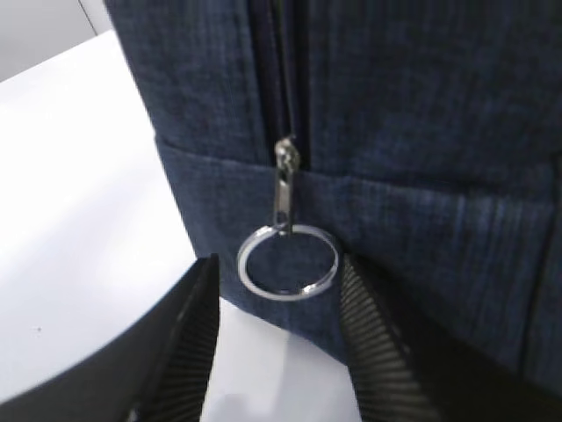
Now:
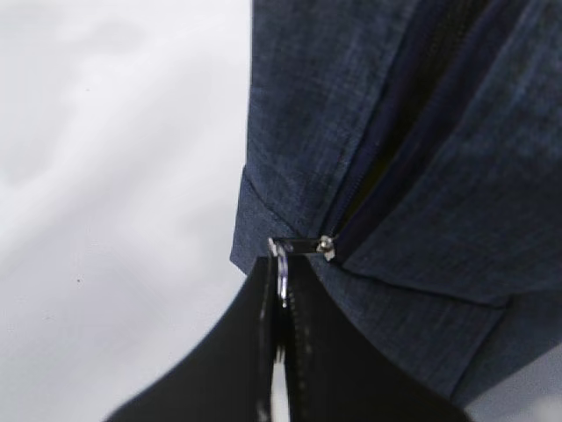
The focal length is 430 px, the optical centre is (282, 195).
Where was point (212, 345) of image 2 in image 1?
on the gripper
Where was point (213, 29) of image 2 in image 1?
hidden
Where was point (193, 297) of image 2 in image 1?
hidden
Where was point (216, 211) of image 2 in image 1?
hidden
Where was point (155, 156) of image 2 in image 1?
[137, 184]
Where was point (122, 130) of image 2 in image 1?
[104, 167]
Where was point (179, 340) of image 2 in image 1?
hidden
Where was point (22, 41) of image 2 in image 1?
[14, 113]
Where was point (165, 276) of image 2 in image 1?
[143, 303]
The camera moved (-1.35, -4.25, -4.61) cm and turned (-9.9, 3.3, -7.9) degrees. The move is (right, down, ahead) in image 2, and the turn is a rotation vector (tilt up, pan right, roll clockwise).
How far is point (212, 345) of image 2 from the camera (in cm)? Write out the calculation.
In image 1: it moves with the camera, so can't triangulate
Depth by eye ≈ 7.6 cm
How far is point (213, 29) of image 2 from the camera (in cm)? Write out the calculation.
In image 1: hidden, so can't triangulate
Depth by eye ≈ 46.3 cm
